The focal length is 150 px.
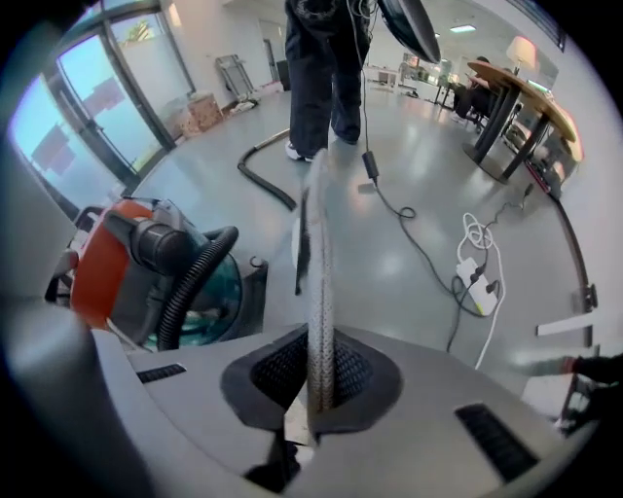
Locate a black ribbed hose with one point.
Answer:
(190, 283)

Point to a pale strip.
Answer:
(318, 243)

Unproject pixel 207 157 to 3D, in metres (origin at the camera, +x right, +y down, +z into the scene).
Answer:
(-0.937, -0.831, 0.985)

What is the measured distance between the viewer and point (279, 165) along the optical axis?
2.485 ft

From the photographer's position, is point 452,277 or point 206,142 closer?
point 452,277

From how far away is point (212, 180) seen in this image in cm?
78.7

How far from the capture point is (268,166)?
766mm

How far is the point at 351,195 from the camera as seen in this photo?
0.62 m

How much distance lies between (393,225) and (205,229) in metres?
0.84

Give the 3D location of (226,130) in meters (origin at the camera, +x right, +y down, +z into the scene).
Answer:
(-1.034, -1.412, 1.270)

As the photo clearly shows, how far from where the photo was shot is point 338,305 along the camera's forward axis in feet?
1.45

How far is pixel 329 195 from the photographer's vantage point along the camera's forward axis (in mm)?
630

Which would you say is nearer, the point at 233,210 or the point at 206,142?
the point at 233,210

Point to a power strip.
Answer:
(479, 284)

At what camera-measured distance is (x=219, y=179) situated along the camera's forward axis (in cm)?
77.7

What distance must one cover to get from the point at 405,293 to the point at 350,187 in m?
0.50

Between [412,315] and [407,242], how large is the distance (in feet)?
0.87

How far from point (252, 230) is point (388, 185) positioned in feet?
2.17

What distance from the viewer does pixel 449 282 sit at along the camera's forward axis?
1.418 feet
